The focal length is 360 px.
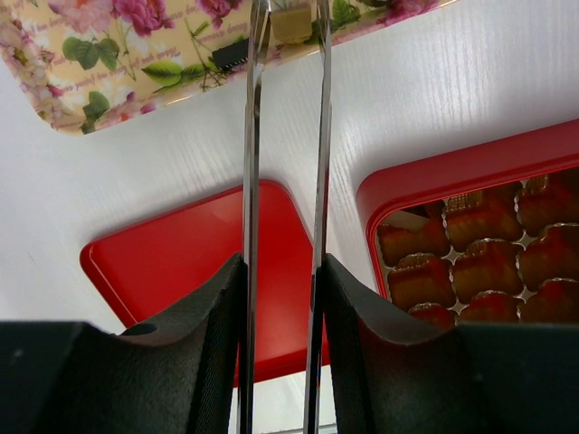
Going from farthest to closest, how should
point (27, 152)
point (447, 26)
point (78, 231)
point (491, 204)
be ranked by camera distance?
point (78, 231)
point (27, 152)
point (491, 204)
point (447, 26)

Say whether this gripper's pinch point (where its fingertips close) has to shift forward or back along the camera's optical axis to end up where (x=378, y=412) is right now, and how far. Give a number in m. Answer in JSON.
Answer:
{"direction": "back", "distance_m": 0.087}

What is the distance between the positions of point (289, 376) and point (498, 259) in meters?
0.217

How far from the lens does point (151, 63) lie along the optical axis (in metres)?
0.224

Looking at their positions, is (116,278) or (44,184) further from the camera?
(116,278)

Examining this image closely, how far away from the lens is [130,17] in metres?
0.213

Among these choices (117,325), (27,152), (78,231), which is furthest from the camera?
(117,325)

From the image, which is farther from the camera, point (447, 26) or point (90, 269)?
point (90, 269)

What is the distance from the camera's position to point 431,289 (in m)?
0.257

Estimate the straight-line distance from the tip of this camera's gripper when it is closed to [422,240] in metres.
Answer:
0.123

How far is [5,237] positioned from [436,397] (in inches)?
14.14

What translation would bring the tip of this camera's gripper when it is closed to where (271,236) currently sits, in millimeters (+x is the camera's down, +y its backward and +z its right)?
(-5, -128, -11)

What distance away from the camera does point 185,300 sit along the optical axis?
93 millimetres

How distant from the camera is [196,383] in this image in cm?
6.2

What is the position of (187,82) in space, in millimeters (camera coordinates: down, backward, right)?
(-87, -225, -65)

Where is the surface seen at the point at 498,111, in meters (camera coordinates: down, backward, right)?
(-0.070, -0.229, 0.135)

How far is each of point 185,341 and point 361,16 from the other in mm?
209

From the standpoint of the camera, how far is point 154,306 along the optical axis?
0.319 m

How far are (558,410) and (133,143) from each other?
0.269 meters

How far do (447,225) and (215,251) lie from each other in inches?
6.88

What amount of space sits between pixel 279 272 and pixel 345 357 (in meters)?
0.214

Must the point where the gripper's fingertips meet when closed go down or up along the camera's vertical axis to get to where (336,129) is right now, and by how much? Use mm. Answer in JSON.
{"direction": "up", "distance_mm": 78}

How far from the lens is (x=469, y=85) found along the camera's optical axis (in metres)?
0.223

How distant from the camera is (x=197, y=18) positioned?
21.1 cm

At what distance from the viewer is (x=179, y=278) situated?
0.995ft

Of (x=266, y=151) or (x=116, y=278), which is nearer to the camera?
(x=266, y=151)

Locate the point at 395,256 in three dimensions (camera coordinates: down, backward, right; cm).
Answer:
(2.4, -23.2, 6.9)
